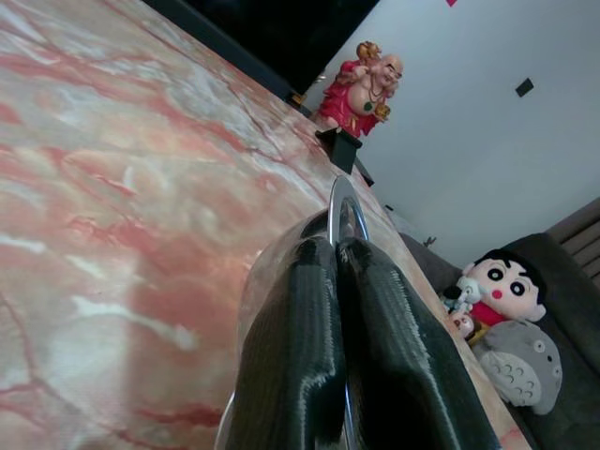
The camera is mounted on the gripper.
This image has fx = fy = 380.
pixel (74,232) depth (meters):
0.232
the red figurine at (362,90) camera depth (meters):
1.440
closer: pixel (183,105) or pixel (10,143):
pixel (10,143)
